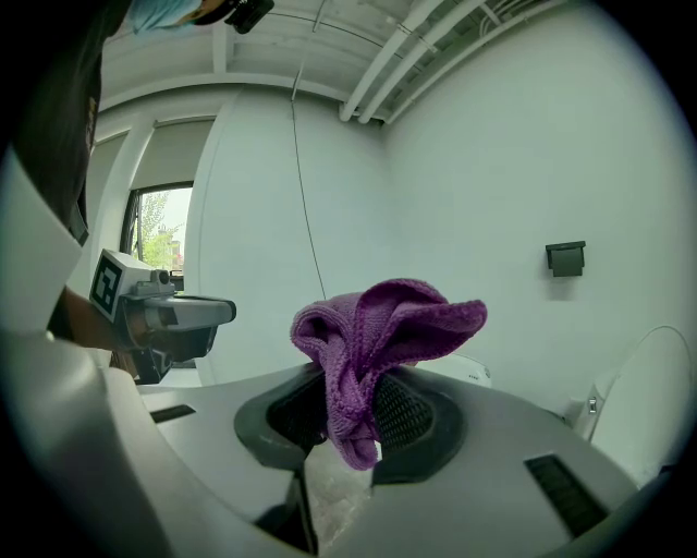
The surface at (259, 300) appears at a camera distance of 905 mm.
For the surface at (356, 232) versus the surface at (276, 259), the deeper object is the surface at (356, 232).
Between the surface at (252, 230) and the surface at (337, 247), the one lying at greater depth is the surface at (337, 247).
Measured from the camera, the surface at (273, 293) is 945 mm away.
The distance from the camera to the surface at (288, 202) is 1004 mm.
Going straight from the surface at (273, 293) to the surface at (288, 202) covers 608 mm.
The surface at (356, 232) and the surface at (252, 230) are 727 mm apart.
